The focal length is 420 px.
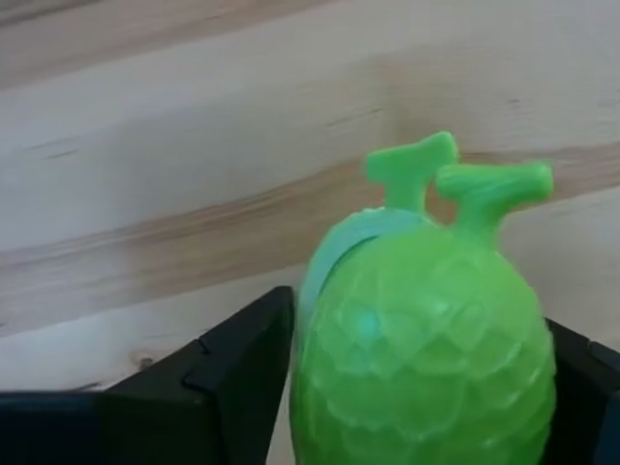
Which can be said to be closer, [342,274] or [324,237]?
[342,274]

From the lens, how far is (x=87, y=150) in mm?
107

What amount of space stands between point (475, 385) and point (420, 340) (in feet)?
0.034

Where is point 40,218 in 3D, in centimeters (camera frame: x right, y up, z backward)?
(-6.8, 0.3, -11.2)

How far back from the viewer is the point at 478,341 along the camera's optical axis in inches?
2.37

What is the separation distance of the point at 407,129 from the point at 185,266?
0.219ft

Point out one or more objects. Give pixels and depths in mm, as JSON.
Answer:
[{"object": "light-green scaly fruit", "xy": [425, 349], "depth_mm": 60}]

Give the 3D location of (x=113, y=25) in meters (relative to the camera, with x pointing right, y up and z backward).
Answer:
(-0.045, 0.047, -0.100)

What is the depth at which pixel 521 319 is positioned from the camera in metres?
0.064

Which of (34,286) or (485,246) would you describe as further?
(34,286)

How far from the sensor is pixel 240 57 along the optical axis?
0.099 metres

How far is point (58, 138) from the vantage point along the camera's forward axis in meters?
0.107

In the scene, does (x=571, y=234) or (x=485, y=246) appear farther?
(x=571, y=234)

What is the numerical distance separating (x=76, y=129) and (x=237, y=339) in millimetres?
68

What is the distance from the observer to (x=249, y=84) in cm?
10.1

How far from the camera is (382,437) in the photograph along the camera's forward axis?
2.39 inches

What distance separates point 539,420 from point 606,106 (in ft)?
0.254

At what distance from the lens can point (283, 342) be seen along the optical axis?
9.4 centimetres
